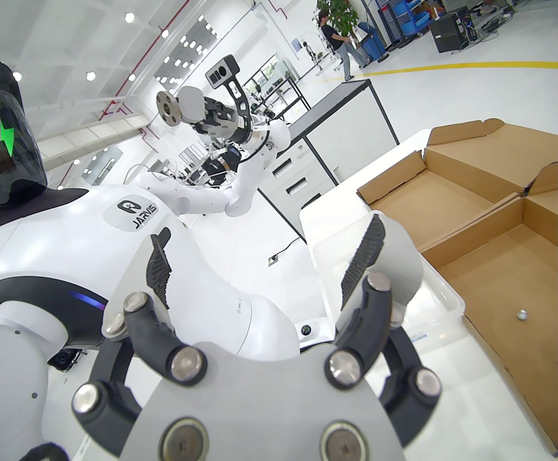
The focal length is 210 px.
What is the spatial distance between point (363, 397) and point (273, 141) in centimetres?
50.3

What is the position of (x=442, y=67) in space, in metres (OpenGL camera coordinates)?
(2.268, 2.046, -2.432)

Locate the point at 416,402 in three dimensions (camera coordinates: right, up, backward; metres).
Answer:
(0.042, -0.050, -0.054)

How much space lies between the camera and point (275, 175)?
3.517 ft

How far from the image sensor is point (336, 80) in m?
4.09

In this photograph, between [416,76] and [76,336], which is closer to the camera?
[76,336]

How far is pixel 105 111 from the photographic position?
526.0cm

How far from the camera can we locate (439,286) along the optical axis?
0.33 metres

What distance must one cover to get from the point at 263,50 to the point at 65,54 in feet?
12.87

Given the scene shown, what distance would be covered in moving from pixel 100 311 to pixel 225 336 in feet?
0.73

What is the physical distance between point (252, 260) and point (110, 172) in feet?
17.57

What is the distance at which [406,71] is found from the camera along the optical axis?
3.12 metres

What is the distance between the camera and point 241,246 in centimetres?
314.4

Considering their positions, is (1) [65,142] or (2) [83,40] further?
(1) [65,142]

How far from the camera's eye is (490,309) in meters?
0.32

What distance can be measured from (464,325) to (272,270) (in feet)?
6.40

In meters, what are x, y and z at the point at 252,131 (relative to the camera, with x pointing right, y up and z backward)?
(-0.034, 0.202, -0.450)

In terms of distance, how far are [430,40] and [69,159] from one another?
7.27 metres

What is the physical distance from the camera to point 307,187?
43.78 inches

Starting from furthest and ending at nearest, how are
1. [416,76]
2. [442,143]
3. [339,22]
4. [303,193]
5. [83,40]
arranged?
[83,40]
[339,22]
[416,76]
[303,193]
[442,143]

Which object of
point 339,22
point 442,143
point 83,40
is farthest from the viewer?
point 83,40

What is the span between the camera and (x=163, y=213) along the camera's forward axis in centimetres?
39.9

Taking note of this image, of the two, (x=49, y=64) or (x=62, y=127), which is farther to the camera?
(x=62, y=127)
